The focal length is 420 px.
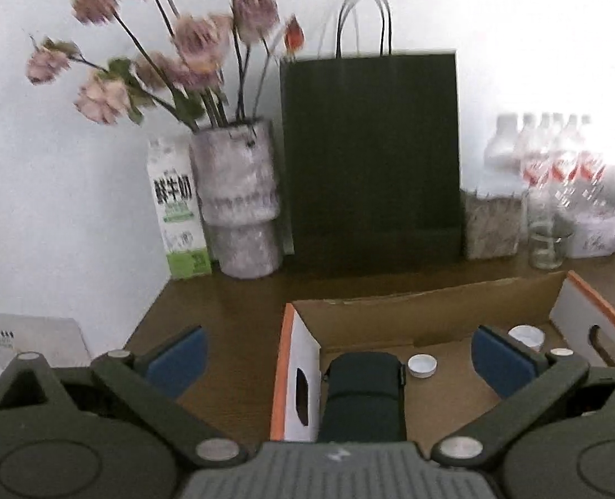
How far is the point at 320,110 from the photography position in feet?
1.840

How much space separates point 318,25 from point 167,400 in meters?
0.654

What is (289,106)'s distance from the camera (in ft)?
1.841

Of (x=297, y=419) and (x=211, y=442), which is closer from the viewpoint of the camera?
(x=211, y=442)

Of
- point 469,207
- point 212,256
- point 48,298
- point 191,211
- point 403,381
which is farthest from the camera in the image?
point 48,298

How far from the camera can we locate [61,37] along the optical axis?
0.624 metres

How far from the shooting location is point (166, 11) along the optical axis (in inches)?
23.71

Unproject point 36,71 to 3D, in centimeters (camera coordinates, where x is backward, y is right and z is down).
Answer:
(-45.8, -39.2, -24.3)

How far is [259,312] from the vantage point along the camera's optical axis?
573 millimetres

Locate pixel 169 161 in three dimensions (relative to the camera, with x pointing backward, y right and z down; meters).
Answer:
(-0.621, -0.219, -0.136)

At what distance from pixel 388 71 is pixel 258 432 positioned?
0.480 meters

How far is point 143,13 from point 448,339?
70.6 centimetres

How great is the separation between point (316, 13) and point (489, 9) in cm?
29.2

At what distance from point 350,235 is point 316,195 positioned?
0.259ft

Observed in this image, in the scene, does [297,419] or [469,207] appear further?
[469,207]

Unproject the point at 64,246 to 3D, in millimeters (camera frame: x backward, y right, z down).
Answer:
(-808, -540, 1)

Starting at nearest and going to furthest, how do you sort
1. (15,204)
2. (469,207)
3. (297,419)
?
(297,419), (469,207), (15,204)

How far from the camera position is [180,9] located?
597 mm

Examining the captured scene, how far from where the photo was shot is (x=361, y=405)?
35.0cm

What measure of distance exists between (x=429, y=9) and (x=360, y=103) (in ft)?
0.731

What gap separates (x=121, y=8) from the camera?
59.9 cm

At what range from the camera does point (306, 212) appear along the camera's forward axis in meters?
0.616

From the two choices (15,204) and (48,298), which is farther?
(48,298)
